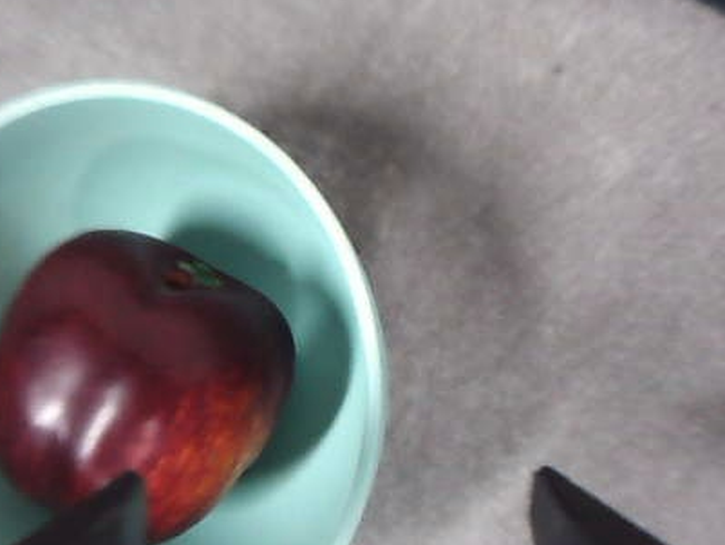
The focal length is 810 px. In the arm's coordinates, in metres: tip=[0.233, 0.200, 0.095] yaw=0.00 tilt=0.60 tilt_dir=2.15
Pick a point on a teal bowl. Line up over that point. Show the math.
Teal bowl: pixel (105, 154)
Going straight down, the gripper lands at: (365, 490)
Offset right in the picture ≈ -0.065 m
Offset up in the picture ≈ 0.068 m
Picture right, in the arm's axes = (cos(yaw), sin(yaw)) = (cos(0.00), sin(0.00)) = (1.000, 0.000)
Picture up, in the arm's axes = (-sin(yaw), cos(yaw)) = (0.000, 1.000)
Move = offset right · picture right + offset up · picture up = -0.065 · (1.000, 0.000) + 0.068 · (0.000, 1.000) = (-0.065, 0.068) m
New position = tip + move = (0.233, 0.200) + (-0.065, 0.068) = (0.168, 0.268) m
Distance to move = √((-0.065)² + 0.068²) = 0.094 m
Lined up to begin with (within 0.02 m)? 0.094 ≥ 0.02, so no
